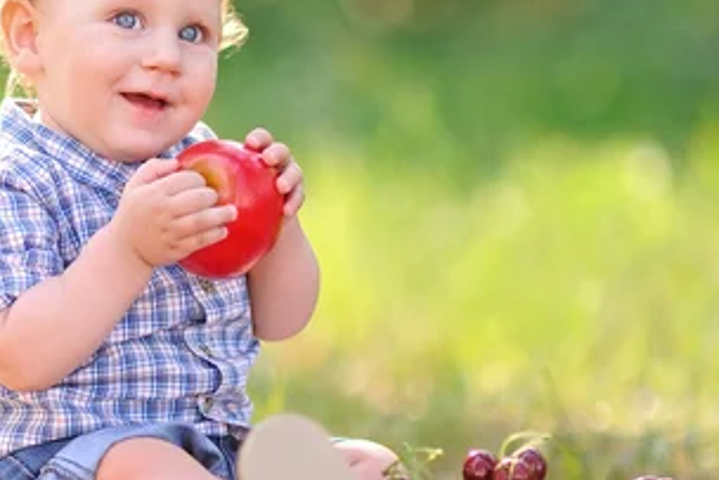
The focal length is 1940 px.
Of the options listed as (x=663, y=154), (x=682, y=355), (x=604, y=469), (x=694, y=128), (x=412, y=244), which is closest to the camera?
(x=604, y=469)

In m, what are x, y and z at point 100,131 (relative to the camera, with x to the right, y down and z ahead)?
(-0.33, -0.14, 2.45)

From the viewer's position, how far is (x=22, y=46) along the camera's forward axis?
98.9 inches

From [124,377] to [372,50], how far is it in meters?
7.07

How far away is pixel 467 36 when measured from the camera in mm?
10184

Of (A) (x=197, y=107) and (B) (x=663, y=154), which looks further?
(B) (x=663, y=154)

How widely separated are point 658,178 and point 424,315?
4.92ft

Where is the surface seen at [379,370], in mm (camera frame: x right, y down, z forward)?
(43, 279, 4184)

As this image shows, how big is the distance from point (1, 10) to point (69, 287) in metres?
0.46

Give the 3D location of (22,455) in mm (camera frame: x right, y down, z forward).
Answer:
(-417, 267, 2397)

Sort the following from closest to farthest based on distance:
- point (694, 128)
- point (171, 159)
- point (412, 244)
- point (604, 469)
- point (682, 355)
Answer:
point (171, 159)
point (604, 469)
point (682, 355)
point (412, 244)
point (694, 128)

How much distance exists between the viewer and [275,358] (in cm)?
428

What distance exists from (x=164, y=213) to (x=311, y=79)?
5949 millimetres

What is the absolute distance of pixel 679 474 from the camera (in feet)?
10.6

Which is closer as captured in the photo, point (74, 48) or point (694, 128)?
point (74, 48)

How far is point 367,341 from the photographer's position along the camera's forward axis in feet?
14.3

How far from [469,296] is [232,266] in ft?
6.91

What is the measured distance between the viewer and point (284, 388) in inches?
141

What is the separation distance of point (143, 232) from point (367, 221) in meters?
2.66

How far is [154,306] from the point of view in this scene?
244cm

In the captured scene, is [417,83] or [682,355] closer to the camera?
[682,355]

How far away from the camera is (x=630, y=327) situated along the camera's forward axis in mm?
4181

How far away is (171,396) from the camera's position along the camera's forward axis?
2.43m
